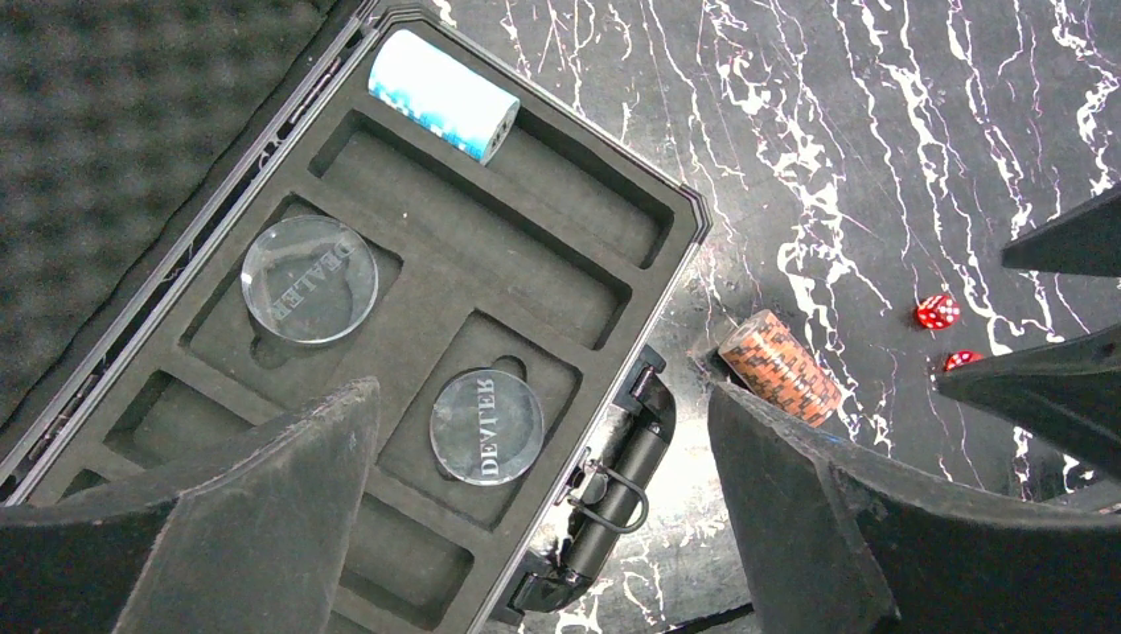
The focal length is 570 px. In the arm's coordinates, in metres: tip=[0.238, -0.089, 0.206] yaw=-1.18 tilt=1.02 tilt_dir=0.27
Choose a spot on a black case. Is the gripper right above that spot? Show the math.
Black case: pixel (534, 247)
Spot straight below the gripper: (489, 395)
Gap right in the picture ≈ 0.025 m
Gap up in the picture ≈ 0.081 m
Picture right, in the arm's axes = (cos(yaw), sin(yaw)) = (cos(-1.18), sin(-1.18)) = (0.381, -0.925)
Picture up, in the arm's axes = (-sin(yaw), cos(yaw)) = (0.925, 0.381)
Move = gap right * picture right + gap up * picture up = 0.025 * (0.381, -0.925) + 0.081 * (0.925, 0.381) = (0.084, 0.008) m
New position = tip + move = (0.238, -0.089) + (0.084, 0.008) = (0.322, -0.081) m
Length of the move = sqrt(0.084^2 + 0.008^2) = 0.084 m
Lined up (within 0.02 m)? 0.084 >= 0.02, so no
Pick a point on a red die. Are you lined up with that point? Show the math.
Red die: pixel (936, 313)
Spot straight below the gripper: (489, 395)
Gap right in the picture ≈ 0.308 m
Gap up in the picture ≈ 0.057 m
Picture right, in the arm's axes = (cos(yaw), sin(yaw)) = (cos(-1.18), sin(-1.18)) = (0.381, -0.925)
Picture up, in the arm's axes = (-sin(yaw), cos(yaw)) = (0.925, 0.381)
Move = gap right * picture right + gap up * picture up = 0.308 * (0.381, -0.925) + 0.057 * (0.925, 0.381) = (0.170, -0.263) m
New position = tip + move = (0.238, -0.089) + (0.170, -0.263) = (0.408, -0.352) m
Length of the move = sqrt(0.170^2 + (-0.263)^2) = 0.313 m
Lined up (within 0.02 m)? 0.313 >= 0.02, so no
